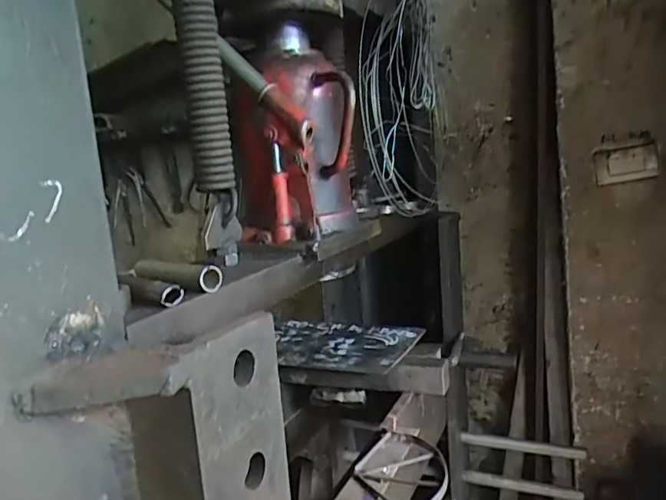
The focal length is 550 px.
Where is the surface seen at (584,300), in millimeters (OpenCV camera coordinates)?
(573, 115, 1259)

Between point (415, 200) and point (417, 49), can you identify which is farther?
point (415, 200)

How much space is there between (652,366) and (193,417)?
1199mm

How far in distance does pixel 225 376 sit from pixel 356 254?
46.5cm

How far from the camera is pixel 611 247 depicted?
4.067 ft

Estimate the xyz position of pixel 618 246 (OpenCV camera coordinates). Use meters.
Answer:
(0.643, -0.008, 1.242)

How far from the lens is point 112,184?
1.620m

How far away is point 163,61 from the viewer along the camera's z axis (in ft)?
3.739

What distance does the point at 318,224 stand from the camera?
2.435 feet

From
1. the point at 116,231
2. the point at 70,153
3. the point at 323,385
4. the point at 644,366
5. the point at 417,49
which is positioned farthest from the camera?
the point at 116,231

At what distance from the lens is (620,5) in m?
1.531

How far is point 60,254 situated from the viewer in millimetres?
394

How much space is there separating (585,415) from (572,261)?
1.220 ft

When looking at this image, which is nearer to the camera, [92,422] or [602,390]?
[92,422]

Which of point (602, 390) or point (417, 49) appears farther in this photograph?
point (602, 390)

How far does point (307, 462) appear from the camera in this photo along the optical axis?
1709mm

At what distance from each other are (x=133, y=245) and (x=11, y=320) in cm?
138.7

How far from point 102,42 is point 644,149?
1479 mm

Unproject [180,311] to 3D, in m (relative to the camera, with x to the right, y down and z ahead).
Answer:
(-0.142, 0.057, 0.513)

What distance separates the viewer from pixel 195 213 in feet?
5.389

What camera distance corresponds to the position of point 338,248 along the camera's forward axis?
76.6cm

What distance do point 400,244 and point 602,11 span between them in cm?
105.0

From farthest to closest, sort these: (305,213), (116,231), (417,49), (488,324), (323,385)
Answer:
(116,231), (488,324), (323,385), (417,49), (305,213)
